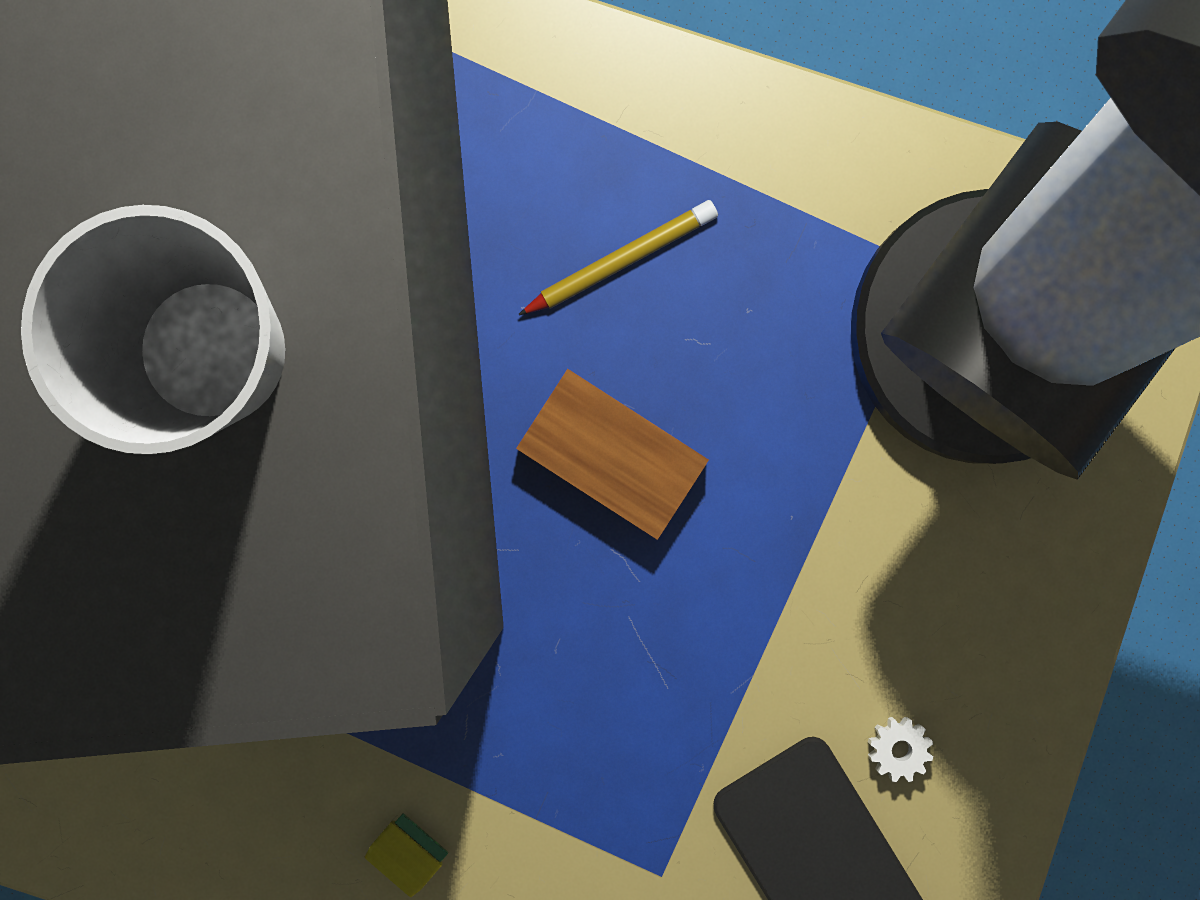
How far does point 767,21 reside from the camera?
6.413ft

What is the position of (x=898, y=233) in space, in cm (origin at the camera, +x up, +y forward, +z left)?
(11.0, 119.9, -15.2)

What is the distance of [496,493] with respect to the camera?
1230 millimetres

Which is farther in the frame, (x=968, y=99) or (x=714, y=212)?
(x=968, y=99)

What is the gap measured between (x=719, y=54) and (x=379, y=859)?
456 millimetres

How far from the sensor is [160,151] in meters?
0.772

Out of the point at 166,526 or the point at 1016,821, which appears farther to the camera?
the point at 1016,821

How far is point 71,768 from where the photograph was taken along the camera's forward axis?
1.229 metres

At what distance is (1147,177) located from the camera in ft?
2.013

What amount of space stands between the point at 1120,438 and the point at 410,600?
572 mm

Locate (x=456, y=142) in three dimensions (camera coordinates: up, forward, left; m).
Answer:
(0.156, 1.190, 0.073)

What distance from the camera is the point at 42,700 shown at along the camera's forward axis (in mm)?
770

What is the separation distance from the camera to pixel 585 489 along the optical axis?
3.944ft

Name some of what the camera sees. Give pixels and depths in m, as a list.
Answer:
- pen [623, 257]: 1.221 m
- block [612, 454]: 1.202 m

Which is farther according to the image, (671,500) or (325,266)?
(671,500)

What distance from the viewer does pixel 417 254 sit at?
0.831 metres

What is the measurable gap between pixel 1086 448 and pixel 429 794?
0.414m

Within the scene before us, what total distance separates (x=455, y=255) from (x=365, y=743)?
0.289 m
